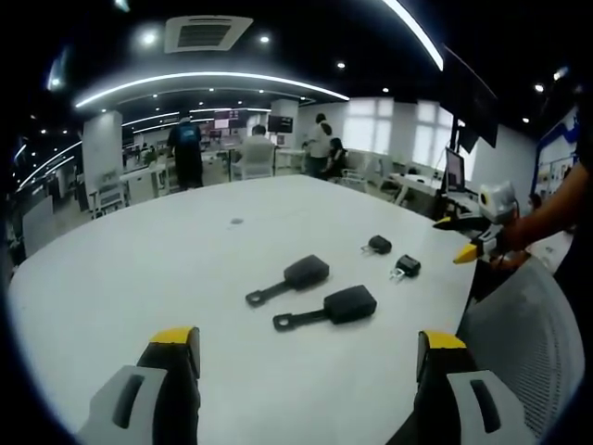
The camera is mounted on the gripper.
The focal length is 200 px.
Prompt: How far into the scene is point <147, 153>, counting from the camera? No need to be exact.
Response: From where the picture was taken, point <147, 153> is about 2.10 m away.

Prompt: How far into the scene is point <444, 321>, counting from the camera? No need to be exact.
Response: From where the picture was taken, point <444, 321> is about 0.27 m away.

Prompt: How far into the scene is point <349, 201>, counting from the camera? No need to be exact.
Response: From where the picture was taken, point <349, 201> is about 0.84 m away.

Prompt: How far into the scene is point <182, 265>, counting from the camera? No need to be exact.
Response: From where the picture was taken, point <182, 265> is about 0.35 m away.

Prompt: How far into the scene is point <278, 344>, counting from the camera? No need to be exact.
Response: From where the picture was taken, point <278, 344> is about 0.24 m away.

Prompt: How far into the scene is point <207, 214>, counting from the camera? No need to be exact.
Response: From where the picture was taken, point <207, 214> is about 0.59 m away.

